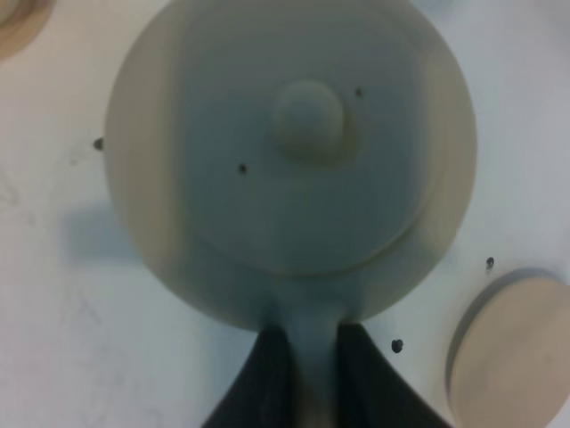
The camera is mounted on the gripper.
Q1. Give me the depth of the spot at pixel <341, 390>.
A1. 104 mm

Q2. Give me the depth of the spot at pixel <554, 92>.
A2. 294 mm

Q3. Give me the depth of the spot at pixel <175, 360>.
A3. 244 mm

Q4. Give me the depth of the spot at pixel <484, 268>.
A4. 298 mm

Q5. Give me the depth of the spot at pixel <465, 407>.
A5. 302 mm

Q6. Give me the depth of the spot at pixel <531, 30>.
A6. 282 mm

